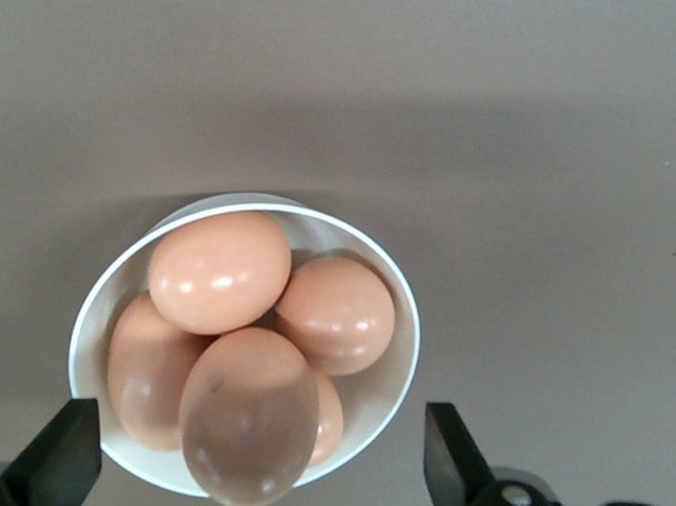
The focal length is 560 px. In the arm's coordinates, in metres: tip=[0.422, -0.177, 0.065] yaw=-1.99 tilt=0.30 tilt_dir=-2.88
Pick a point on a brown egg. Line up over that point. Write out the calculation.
Brown egg: at (250, 402)
Where the gripper would land: (267, 413)
Offset right in the picture ≈ -0.005 m
Offset up in the picture ≈ 0.007 m
Picture right, in the arm's axes = (cos(yaw), sin(yaw)) = (cos(-1.99), sin(-1.99)) = (-0.407, -0.913)
Picture up, in the arm's axes = (-sin(yaw), cos(yaw)) = (0.913, -0.407)
Move = offset right · picture right + offset up · picture up = -0.005 · (-0.407, -0.913) + 0.007 · (0.913, -0.407) = (0.008, 0.002) m
New position = tip + move = (0.422, -0.177) + (0.008, 0.002) = (0.430, -0.175) m
Distance to move = √(0.008² + 0.002²) = 0.008 m
Already lined up (within 0.02 m)? 0.008 < 0.02, so yes
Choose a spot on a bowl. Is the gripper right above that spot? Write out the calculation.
Bowl: at (372, 395)
Where the gripper would land: (267, 413)
Offset right in the picture ≈ 0.044 m
Offset up in the picture ≈ -0.025 m (measured in the arm's xy plane; from this camera angle, the point appears above the landing spot)
Picture right, in the arm's axes = (cos(yaw), sin(yaw)) = (cos(-1.99), sin(-1.99)) = (-0.407, -0.913)
Picture up, in the arm's axes = (-sin(yaw), cos(yaw)) = (0.913, -0.407)
Move = offset right · picture right + offset up · picture up = 0.044 · (-0.407, -0.913) + (-0.025) · (0.913, -0.407) = (-0.041, -0.030) m
New position = tip + move = (0.422, -0.177) + (-0.041, -0.030) = (0.381, -0.207) m
Distance to move = √((-0.041)² + (-0.030)²) = 0.051 m
Lined up (within 0.02 m)? 0.051 ≥ 0.02, so no
